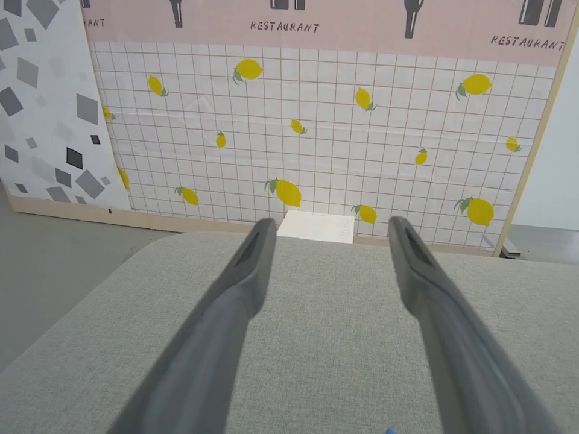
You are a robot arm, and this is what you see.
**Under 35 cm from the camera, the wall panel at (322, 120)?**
no

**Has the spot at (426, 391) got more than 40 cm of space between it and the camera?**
no

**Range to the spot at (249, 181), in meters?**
~0.966 m

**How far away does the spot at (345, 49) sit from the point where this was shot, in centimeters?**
~71.7 cm

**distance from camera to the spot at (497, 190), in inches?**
~31.3 in

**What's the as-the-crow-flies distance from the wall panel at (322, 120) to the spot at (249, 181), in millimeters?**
~309 mm

